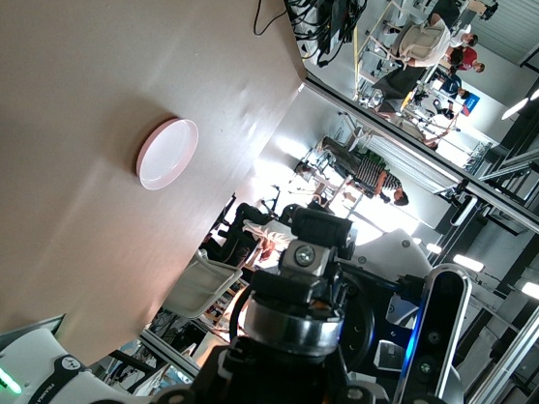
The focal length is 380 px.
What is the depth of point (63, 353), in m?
0.812
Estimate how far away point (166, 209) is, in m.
1.059
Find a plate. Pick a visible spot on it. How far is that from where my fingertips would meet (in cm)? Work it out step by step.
Where the fingertips would meet: pixel (276, 364), depth ~ 16.4 cm
Plate: pixel (166, 151), depth ~ 85.4 cm
Forward = object depth - fingertip depth = 85.4 - 16.4 = 69.0 cm
Right of the fingertips ~ -29.4 cm
Down from the fingertips ~ -22.5 cm
Total distance = sqrt(forward**2 + right**2 + down**2) = sqrt(69.0**2 + (-29.4)**2 + (-22.5)**2) = 78.3 cm
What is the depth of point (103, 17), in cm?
52.6
